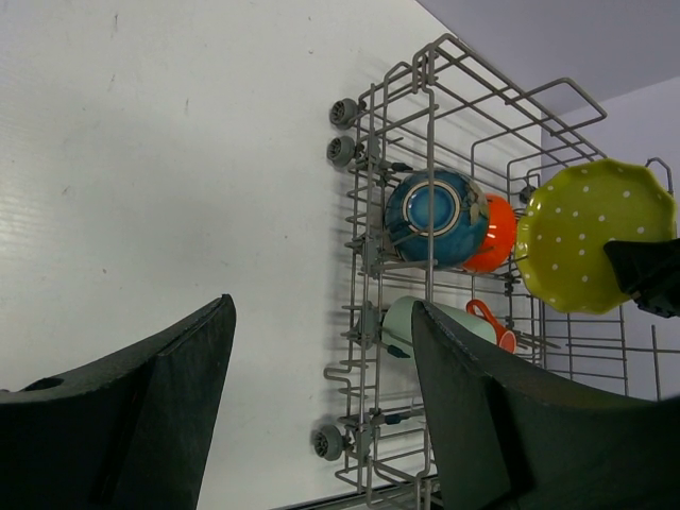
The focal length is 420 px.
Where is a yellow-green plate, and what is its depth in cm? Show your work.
Position in the image: (602, 201)
Endpoints: (541, 299), (640, 166)
Size in the image = sqrt((640 - 541)^2 + (299 - 166)^2) = 166 px
Physical size: about 19.2 cm
Depth = focal length * physical size / size in the image = 420 * 19.2 / 166 = 48.6 cm
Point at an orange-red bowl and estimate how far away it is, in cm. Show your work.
Position in the image: (494, 250)
Endpoints: (483, 271), (506, 202)
Size in the image = sqrt((506 - 483)^2 + (271 - 202)^2) = 73 px
Physical size: about 9.5 cm
Depth = focal length * physical size / size in the image = 420 * 9.5 / 73 = 54.7 cm
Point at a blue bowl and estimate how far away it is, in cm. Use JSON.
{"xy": [461, 209], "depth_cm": 43.5}
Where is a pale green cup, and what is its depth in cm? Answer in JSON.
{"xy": [395, 335], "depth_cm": 45.0}
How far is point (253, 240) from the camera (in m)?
0.430
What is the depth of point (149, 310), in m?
0.360
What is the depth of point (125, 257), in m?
0.351
